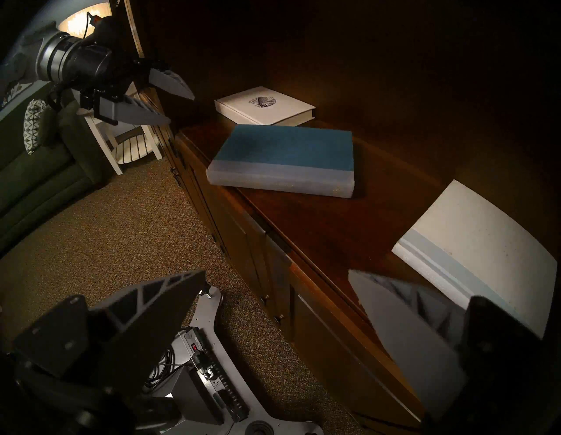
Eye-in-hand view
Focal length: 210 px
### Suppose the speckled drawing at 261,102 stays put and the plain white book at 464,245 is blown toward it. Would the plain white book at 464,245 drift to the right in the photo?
no

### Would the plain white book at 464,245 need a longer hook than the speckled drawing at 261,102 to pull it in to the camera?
no

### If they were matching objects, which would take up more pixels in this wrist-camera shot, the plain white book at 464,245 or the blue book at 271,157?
the plain white book

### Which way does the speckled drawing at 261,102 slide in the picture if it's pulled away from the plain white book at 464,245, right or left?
left

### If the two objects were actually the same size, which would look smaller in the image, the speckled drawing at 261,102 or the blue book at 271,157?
the speckled drawing

